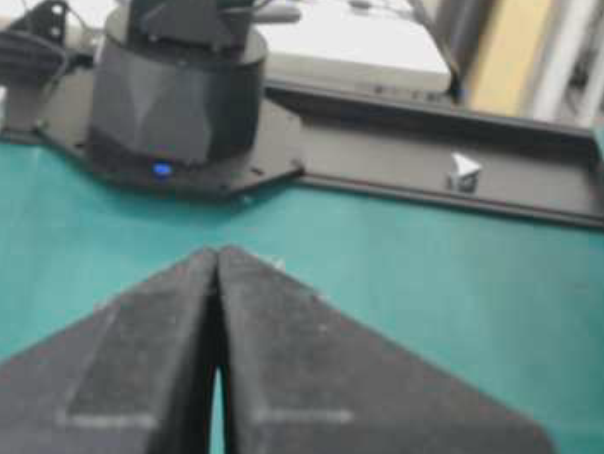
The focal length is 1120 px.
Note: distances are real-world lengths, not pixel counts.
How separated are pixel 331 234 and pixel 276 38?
36.9 cm

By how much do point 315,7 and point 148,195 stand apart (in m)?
0.488

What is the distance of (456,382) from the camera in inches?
3.98

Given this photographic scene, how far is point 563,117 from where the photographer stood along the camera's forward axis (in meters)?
2.134

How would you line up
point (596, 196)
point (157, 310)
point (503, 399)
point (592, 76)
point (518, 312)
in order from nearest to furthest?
point (157, 310), point (503, 399), point (518, 312), point (596, 196), point (592, 76)

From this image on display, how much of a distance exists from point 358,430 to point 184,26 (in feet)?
2.237

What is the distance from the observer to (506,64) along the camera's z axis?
203.8 cm

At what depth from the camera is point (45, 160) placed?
75.7cm

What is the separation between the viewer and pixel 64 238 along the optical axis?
686 mm

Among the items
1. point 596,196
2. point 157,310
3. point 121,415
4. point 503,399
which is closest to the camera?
point 121,415

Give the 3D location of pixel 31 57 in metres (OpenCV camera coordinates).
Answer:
(-0.211, -0.133, 0.870)

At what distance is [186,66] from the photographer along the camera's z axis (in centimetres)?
73.5

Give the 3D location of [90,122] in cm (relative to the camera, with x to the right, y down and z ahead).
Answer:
(-14.7, -7.3, 77.6)

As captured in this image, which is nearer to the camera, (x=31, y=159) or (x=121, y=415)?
(x=121, y=415)

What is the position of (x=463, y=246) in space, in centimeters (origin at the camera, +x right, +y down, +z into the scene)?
(11.0, 1.4, 77.5)

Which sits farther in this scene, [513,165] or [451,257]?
[513,165]

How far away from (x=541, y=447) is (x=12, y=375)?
0.047 meters

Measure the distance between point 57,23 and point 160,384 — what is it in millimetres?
827

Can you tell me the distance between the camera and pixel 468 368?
0.664m

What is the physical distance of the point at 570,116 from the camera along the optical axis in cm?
214.6

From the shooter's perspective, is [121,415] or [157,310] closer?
[121,415]

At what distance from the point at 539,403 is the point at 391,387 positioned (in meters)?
0.572

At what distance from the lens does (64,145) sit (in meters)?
0.749
